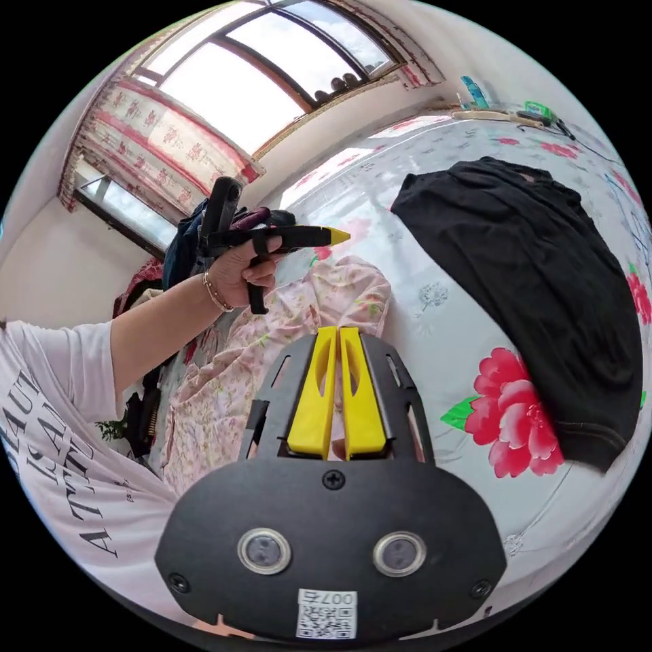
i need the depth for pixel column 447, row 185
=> 30.2 cm
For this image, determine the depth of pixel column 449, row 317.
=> 22.1 cm
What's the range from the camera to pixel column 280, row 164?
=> 136.4 cm
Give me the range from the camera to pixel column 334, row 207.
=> 61.3 cm
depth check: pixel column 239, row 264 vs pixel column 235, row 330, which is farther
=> pixel column 235, row 330
